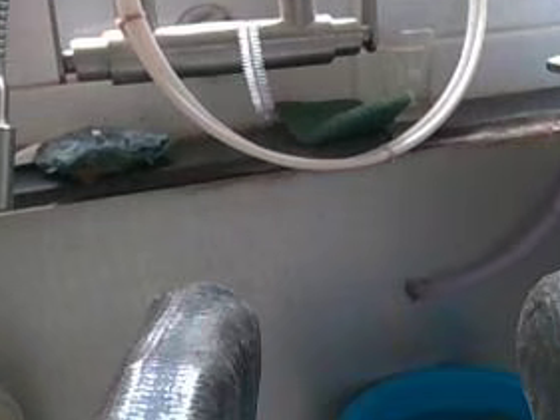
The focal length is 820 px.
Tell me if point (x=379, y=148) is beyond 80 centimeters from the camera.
no
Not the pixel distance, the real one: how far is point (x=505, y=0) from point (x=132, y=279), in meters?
Just about 0.307 meters.
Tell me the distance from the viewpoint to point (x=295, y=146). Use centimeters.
Maybe 47.3 centimeters.
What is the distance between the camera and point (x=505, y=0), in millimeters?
That's 535 millimeters.
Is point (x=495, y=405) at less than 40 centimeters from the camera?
no
